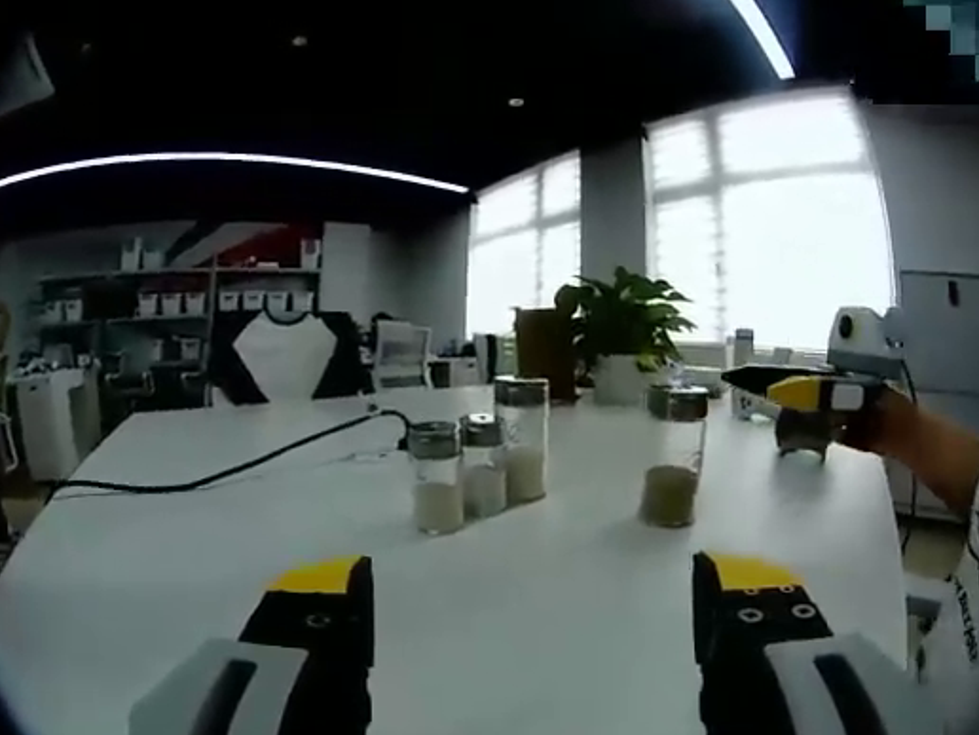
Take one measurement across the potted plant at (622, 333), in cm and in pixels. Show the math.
Real size ≈ 30.6 cm
Edge pixels: (575, 353), (679, 310)
Apparent size = √((679 - 575)² + (353 - 310)²) = 113 px
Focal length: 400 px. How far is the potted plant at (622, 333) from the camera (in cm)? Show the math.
Depth = focal length × real size / apparent size = 400 × 30.6 / 113 = 108.3 cm
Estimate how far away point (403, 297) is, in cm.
552.5
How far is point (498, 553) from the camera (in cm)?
28.8
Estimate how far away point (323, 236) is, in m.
4.624
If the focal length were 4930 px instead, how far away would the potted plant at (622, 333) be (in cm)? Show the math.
Depth = focal length × real size / apparent size = 4930 × 30.6 / 113 = 1335.0 cm
